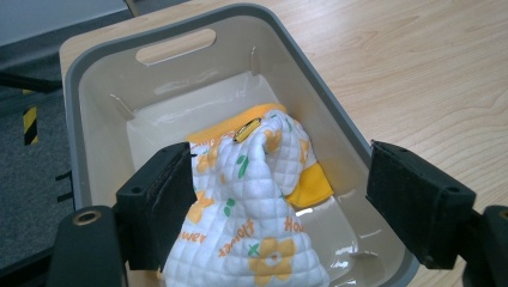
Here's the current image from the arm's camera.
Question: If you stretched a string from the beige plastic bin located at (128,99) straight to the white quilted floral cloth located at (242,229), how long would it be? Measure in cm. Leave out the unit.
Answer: 20.8

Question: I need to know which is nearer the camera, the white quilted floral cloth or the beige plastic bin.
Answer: white quilted floral cloth

